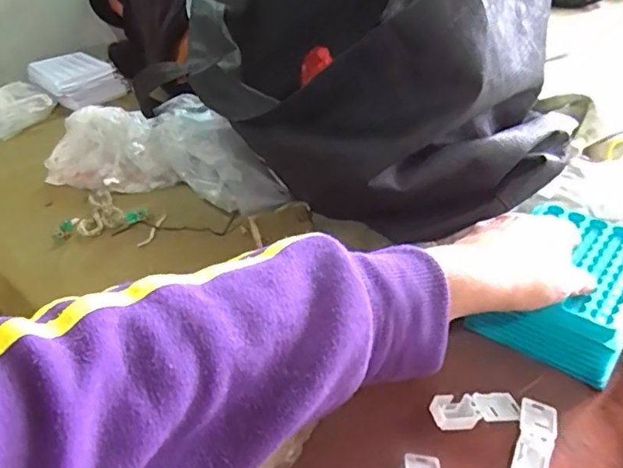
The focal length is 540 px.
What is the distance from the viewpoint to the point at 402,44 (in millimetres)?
357

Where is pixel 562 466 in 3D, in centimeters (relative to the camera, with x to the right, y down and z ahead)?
(14.3, 13.4, 33.8)

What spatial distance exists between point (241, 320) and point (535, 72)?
319 millimetres

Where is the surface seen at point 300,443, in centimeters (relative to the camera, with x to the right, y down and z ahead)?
(-0.8, 13.0, 34.1)

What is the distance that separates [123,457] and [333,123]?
0.275 metres

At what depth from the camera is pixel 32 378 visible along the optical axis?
0.581ft

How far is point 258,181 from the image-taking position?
0.468 metres

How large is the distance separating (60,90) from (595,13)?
0.905 metres

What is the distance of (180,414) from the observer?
7.87 inches

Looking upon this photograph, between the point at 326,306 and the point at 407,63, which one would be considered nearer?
the point at 326,306

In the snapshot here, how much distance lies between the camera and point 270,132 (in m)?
0.402

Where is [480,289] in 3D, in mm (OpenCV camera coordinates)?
(87, 29, 297)

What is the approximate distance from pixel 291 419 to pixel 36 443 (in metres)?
0.097

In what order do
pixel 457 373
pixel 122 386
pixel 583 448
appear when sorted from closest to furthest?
pixel 122 386 < pixel 583 448 < pixel 457 373

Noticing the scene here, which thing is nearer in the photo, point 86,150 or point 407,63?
point 407,63

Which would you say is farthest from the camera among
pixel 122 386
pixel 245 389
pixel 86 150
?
pixel 86 150

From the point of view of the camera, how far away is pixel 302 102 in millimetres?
385

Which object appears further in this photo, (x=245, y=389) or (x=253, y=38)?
(x=253, y=38)

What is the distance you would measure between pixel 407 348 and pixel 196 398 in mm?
116

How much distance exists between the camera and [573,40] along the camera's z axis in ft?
2.927

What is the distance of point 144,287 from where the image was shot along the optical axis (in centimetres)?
22.5

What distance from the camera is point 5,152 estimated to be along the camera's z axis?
0.639m

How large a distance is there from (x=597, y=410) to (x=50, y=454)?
13.29 inches
